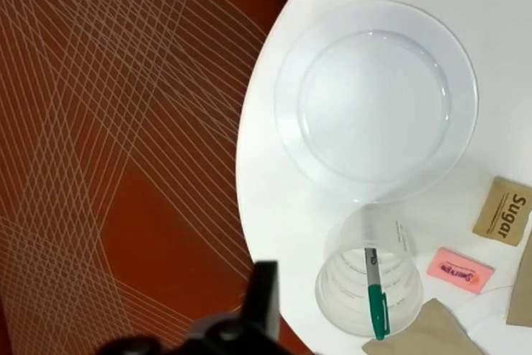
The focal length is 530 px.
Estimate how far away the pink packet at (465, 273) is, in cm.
55.7
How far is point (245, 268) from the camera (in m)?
0.948
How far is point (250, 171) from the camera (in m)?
0.549
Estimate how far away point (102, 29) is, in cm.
81.0
